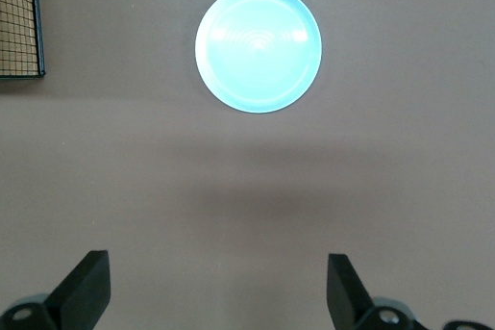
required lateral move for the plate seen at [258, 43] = Right.
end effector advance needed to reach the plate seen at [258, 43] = 41.2 centimeters.
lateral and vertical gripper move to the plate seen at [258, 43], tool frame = 3.2 centimeters to the right, 13.8 centimeters up.
